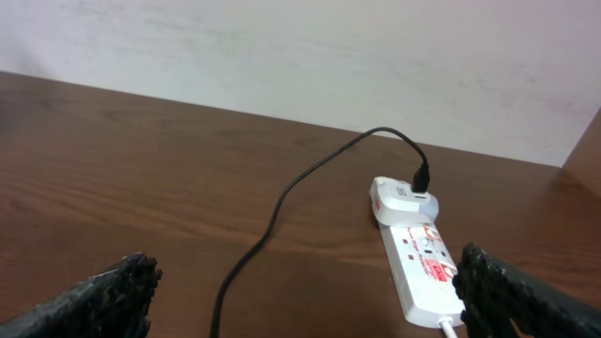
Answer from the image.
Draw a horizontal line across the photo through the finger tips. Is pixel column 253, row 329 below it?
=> yes
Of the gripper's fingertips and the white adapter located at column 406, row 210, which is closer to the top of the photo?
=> the white adapter located at column 406, row 210
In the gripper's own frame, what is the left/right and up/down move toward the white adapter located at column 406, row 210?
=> right: 11.8 centimetres; down: 11.2 centimetres
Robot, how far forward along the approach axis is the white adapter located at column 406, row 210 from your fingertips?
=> roughly 21.5 centimetres
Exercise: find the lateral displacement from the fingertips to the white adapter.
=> right: 11.8 centimetres
